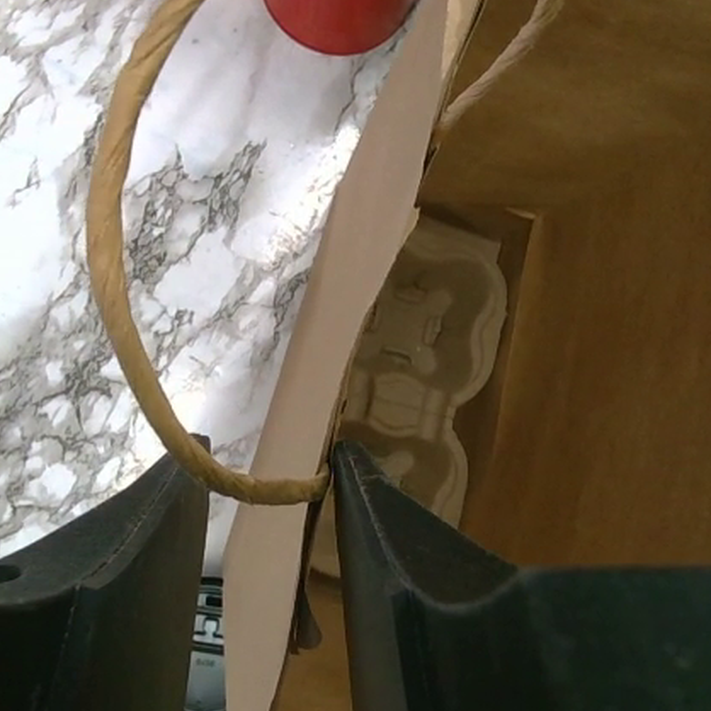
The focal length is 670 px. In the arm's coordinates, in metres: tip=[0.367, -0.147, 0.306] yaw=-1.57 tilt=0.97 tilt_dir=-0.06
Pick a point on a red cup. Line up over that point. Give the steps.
Red cup: at (341, 2)
Where the gripper would land: (248, 438)
Offset right in the picture ≈ 0.051 m
Offset up in the picture ≈ 0.259 m
Picture right, in the arm's axes = (cos(yaw), sin(yaw)) = (cos(-1.57), sin(-1.57)) = (0.001, -1.000)
Picture up, in the arm's axes = (-sin(yaw), cos(yaw)) = (1.000, 0.001)
Move = offset right × picture right + offset up × picture up = 0.051 × (0.001, -1.000) + 0.259 × (1.000, 0.001) = (0.259, -0.051) m
Goal = tip + move = (0.367, -0.147) + (0.259, -0.051) = (0.626, -0.198) m
Length of the move = √(0.259² + (-0.051)²) = 0.264 m
Already lined up (within 0.02 m)? 0.264 ≥ 0.02, so no
